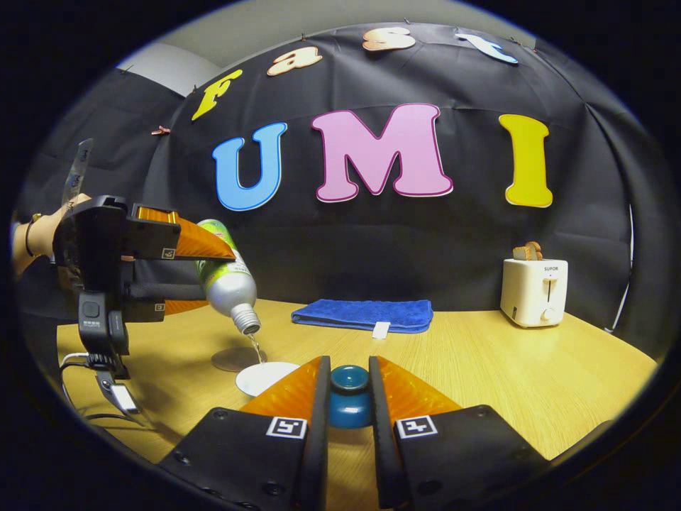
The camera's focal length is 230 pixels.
Query: What's the distance between the table at (x=495, y=369) and the white toaster at (x=533, y=291) (meters)?
Result: Around 0.217 metres.
Query: Which sits in front relative to the camera, the folded blue cloth at (x=362, y=314) or the table at (x=495, y=369)?
Result: The table.
Query: From the viewpoint of this shot, is the dark blue teacup lid at (x=349, y=401) under 0.2 metres away? Yes or no?
Result: Yes.
Query: What distance is there between the dark blue teacup lid at (x=349, y=401) and point (x=391, y=187) (meters)?
Result: Around 0.566 metres.
Query: Compute the depth of the white toaster at (x=533, y=291) in camera coordinates. Measure in meters.
Result: Around 0.327 metres.
